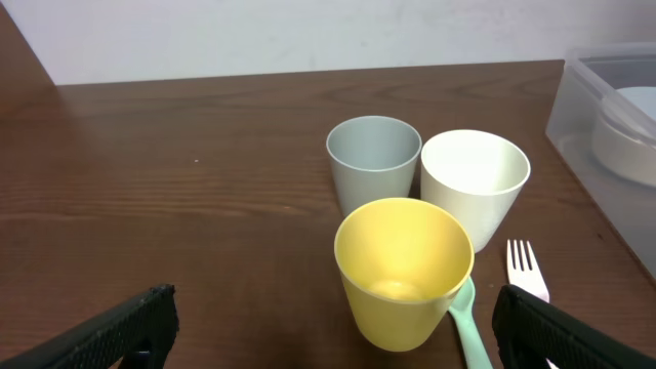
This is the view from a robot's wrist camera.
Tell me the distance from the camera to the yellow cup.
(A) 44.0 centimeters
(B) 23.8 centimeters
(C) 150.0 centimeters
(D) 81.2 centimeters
(B)
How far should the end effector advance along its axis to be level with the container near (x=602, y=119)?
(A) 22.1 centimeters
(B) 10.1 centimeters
(A)
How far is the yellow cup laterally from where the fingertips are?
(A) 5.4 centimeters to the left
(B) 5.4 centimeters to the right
(B)
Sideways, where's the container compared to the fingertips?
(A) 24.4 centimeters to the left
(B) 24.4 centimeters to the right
(B)
